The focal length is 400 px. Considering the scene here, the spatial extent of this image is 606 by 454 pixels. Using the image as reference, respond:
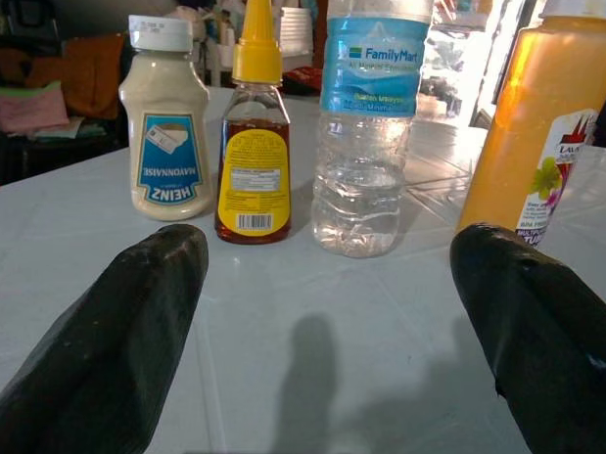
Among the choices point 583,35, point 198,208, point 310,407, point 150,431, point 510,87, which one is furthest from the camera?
point 198,208

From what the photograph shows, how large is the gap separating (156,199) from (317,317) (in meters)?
0.152

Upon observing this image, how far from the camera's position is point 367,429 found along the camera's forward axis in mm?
159

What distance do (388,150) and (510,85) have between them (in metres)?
0.076

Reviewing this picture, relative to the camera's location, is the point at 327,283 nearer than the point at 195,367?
No

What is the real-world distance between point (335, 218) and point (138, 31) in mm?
172

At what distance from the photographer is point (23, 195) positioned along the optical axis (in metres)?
0.330

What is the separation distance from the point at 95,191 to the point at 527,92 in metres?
0.333

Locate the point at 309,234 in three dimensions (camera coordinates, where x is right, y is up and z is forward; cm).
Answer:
(0.5, -0.6, 30.2)

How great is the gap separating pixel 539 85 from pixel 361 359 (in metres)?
0.170

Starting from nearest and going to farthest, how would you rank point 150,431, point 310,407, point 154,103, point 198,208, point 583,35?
point 150,431 < point 310,407 < point 583,35 < point 154,103 < point 198,208

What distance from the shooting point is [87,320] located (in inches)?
2.39

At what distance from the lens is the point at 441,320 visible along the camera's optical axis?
223 millimetres

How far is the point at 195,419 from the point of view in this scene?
0.156 metres

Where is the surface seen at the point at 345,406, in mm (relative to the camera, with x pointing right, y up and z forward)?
(18, -76, 168)

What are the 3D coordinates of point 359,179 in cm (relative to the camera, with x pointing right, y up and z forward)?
(3.6, 3.0, 25.3)

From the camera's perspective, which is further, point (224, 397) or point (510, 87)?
point (510, 87)

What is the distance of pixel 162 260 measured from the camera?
2.97 inches

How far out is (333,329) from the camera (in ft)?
0.689

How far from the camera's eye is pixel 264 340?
0.198 m

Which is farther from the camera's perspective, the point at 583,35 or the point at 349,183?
the point at 349,183

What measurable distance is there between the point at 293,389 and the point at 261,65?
179 millimetres

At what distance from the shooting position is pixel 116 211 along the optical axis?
31.2cm
